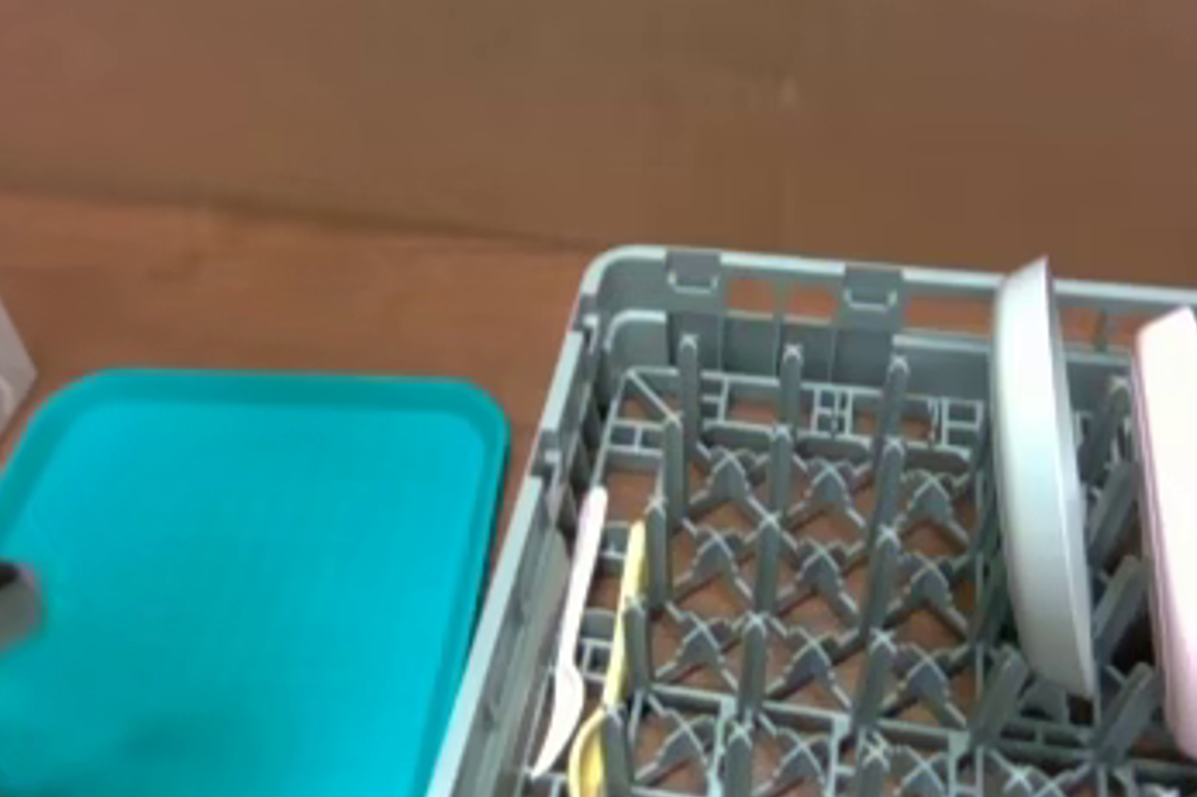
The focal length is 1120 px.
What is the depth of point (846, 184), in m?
0.675
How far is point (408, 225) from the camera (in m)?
0.800
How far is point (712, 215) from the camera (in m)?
0.722
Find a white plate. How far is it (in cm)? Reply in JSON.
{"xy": [1036, 436], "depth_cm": 39.1}
